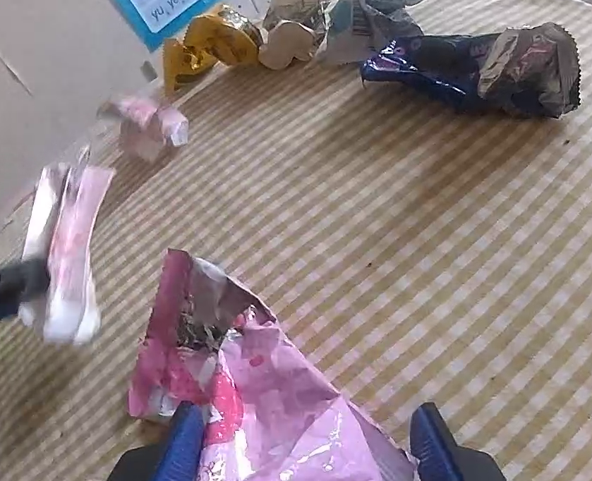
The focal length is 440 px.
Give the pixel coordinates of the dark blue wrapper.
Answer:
(475, 70)

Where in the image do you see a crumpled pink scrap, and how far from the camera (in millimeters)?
(150, 119), 282 millimeters

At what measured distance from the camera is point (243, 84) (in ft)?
1.051

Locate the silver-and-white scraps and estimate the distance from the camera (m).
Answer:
[348,13], 0.274 m

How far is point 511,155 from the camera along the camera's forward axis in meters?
0.191

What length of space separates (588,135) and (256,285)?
185mm

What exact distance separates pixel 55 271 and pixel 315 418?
0.142 m

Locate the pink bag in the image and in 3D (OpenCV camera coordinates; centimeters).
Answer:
[284, 465], at (-0.3, 5.3, 9.4)

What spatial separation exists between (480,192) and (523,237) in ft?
0.103

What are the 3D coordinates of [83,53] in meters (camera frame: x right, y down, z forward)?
(-0.321, -0.298, 0.564)

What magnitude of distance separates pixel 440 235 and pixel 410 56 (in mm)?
133

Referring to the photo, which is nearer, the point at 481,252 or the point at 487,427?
the point at 487,427

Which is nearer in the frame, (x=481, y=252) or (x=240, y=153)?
(x=481, y=252)

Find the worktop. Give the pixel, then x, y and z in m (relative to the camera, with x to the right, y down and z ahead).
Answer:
(552, 288), at (0.098, 0.016, 0.145)

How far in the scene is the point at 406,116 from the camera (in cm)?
23.2

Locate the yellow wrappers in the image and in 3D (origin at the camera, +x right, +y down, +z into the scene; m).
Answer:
[214, 41], at (-0.061, -0.152, 0.301)

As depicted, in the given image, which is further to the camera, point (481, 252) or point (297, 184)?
point (297, 184)

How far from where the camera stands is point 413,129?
8.83 inches

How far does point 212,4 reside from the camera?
27.86 inches

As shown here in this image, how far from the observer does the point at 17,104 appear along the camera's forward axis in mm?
509

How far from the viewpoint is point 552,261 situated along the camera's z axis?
0.151 meters

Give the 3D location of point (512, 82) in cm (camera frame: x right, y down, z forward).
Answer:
(10.8, -8.5, 19.2)

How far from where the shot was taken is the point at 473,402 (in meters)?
0.132
